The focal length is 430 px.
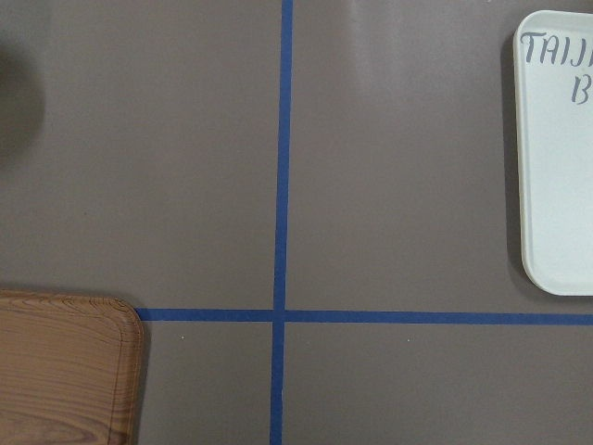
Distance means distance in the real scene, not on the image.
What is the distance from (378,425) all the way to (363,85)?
298 millimetres

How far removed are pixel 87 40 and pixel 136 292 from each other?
0.733 feet

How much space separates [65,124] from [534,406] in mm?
473

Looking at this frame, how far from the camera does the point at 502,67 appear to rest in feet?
1.342

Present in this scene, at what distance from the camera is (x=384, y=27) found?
40.2 cm

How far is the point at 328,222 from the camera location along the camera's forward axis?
37.8cm

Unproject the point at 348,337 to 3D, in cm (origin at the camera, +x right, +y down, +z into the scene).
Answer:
(4.4, 9.6, 36.9)

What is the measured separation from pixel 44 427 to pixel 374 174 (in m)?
0.333

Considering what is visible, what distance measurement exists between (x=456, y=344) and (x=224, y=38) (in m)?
0.340

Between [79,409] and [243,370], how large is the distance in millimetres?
127

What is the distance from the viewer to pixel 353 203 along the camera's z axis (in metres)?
0.382

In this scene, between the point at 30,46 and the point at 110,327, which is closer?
the point at 110,327

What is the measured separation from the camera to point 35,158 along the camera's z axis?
36.0 centimetres

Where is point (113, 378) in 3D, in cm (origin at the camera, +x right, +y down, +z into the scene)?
(-14.3, 12.0, 33.5)

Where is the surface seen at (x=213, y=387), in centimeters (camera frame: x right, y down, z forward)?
(-6.8, 13.4, 35.3)

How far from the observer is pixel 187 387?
1.153 feet

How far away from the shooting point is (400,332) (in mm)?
373

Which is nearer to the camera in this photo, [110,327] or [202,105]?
[110,327]

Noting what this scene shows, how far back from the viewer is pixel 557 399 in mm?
379

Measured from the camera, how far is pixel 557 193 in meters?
0.397

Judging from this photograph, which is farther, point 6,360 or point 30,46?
point 30,46
